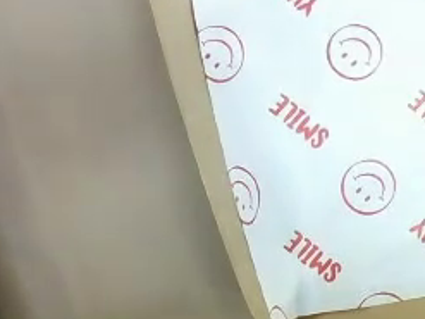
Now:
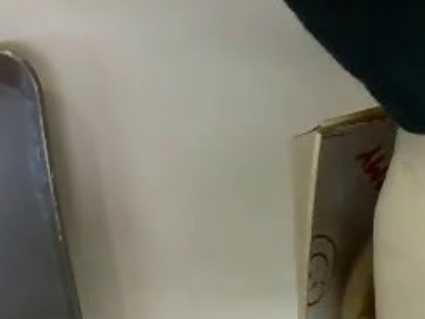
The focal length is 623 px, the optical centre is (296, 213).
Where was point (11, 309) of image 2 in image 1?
out of view
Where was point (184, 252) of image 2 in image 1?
[177, 244]
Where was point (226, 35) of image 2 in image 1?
out of view
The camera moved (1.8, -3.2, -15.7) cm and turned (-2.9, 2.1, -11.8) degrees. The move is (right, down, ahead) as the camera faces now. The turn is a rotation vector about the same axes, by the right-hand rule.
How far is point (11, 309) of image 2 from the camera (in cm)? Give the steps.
In image 1: out of view, so can't triangulate
Estimated depth ≈ 36.2 cm
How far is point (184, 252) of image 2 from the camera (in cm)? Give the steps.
In image 1: (177, 244)
Lens distortion: small
With the camera's turn undone = (177, 244) rotated by (2.9, -2.1, 11.8) degrees = (153, 185)
Shift in y = 185 - 252 = -67 px
Pixels from centre = 185 - 213 = -28 px
Depth = (focal length * move down - pixels from centre * move ahead) / shift = (623 * (-3.2) - (-28) * (-15.7)) / (-67) = (-1993.6 - 439.6) / (-67) = -2433.2 / (-67) = 36.3 cm
